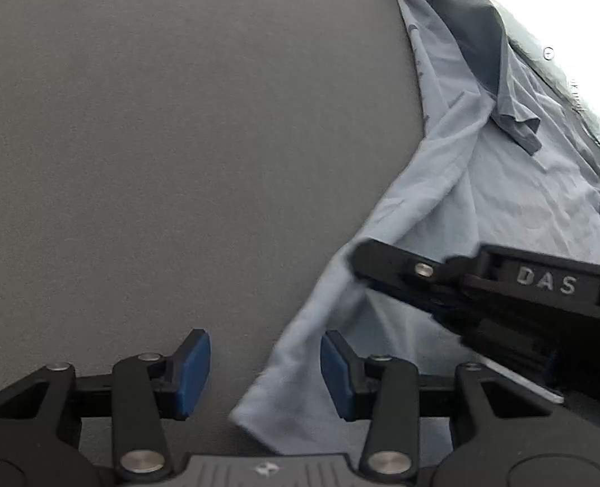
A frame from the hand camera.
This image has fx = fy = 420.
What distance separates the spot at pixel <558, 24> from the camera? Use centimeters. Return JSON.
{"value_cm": 62.4}
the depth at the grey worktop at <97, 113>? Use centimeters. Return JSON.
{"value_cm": 20.5}
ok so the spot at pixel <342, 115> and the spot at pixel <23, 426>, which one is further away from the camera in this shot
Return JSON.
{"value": "spot at pixel <342, 115>"}
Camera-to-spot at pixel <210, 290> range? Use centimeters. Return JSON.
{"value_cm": 20.6}
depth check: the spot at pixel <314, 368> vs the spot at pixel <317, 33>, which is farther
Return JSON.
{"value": "spot at pixel <317, 33>"}
